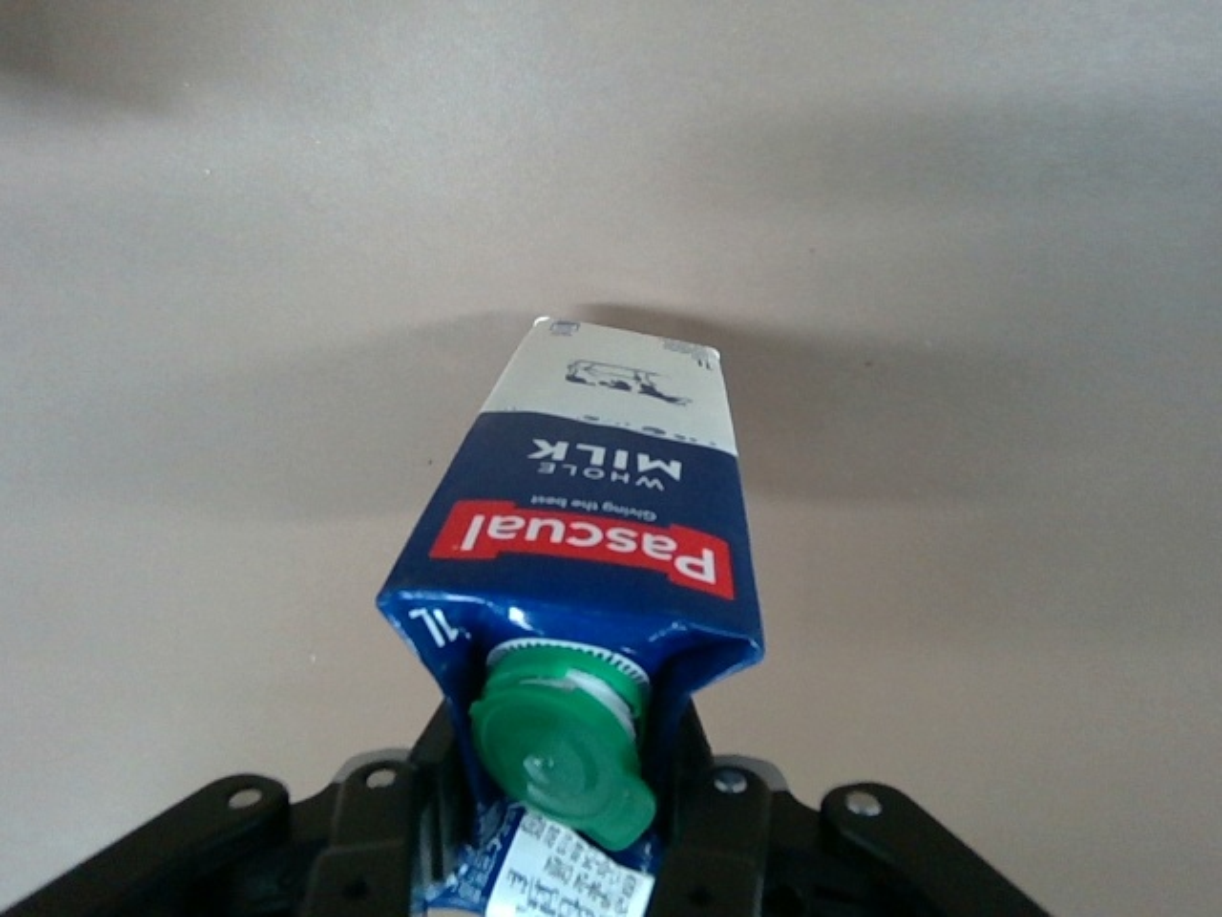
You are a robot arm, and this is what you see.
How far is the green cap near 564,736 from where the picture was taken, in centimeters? About 11.4 centimeters from the camera.
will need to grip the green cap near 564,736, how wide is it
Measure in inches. It's about 1.1 inches across.
